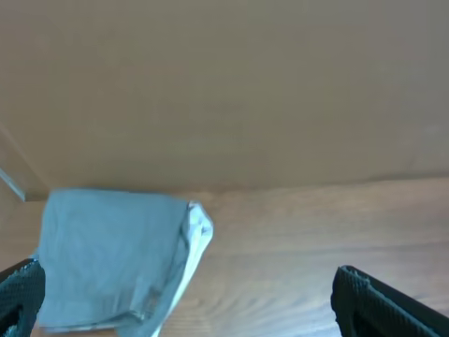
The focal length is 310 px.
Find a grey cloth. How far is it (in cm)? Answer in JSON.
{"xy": [112, 251], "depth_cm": 53.0}
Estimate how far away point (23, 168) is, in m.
0.670
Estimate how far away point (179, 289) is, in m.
0.544
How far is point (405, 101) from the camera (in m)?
0.521
